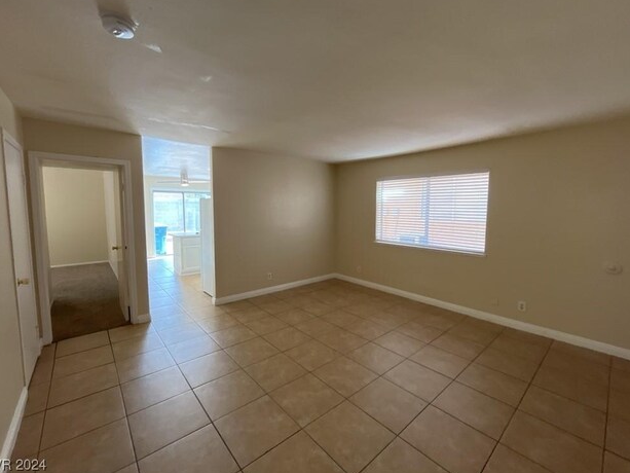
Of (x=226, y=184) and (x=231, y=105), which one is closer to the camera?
(x=231, y=105)

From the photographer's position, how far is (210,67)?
178 cm

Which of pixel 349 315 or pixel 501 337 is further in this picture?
pixel 349 315

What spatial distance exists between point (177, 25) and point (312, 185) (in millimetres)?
4188

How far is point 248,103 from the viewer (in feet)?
7.83

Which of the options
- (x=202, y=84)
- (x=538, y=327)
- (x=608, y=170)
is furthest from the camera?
(x=538, y=327)

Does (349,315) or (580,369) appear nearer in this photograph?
(580,369)

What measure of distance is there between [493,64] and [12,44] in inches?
112

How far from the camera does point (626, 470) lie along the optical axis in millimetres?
1719

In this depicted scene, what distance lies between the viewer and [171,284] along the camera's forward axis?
5628mm

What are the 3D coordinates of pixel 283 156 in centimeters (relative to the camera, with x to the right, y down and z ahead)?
(-58, -144, 497)

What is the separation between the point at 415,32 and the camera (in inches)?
56.8

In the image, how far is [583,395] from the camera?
238cm

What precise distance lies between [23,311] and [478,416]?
152 inches

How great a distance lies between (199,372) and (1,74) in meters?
2.76

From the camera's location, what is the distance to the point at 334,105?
2463 mm

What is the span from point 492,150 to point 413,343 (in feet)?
8.78

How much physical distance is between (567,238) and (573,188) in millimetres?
550

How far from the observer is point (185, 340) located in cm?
325

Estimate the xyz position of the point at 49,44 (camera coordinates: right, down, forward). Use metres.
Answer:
(-1.49, -1.08, 1.52)

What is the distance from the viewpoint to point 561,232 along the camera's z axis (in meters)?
3.22

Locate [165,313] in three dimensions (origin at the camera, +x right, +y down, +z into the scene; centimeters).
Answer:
(-221, 112, 407)

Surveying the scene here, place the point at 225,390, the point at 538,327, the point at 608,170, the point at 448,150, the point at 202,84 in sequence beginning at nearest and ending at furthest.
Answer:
the point at 202,84 → the point at 225,390 → the point at 608,170 → the point at 538,327 → the point at 448,150
